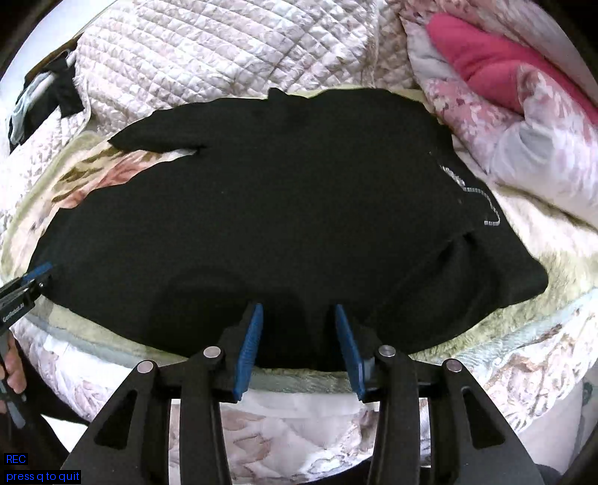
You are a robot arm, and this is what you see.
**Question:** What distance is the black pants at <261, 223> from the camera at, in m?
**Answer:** 0.156

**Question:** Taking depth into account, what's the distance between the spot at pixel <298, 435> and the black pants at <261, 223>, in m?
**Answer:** 0.141

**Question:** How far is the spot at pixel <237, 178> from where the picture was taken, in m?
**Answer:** 0.191

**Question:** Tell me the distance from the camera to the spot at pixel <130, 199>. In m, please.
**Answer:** 0.203

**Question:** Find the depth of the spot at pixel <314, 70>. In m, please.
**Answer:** 0.364

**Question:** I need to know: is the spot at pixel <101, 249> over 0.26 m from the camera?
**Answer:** No

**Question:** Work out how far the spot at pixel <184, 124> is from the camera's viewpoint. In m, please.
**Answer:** 0.283

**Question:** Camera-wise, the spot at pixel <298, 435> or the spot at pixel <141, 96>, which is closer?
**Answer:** spot at pixel <298, 435>

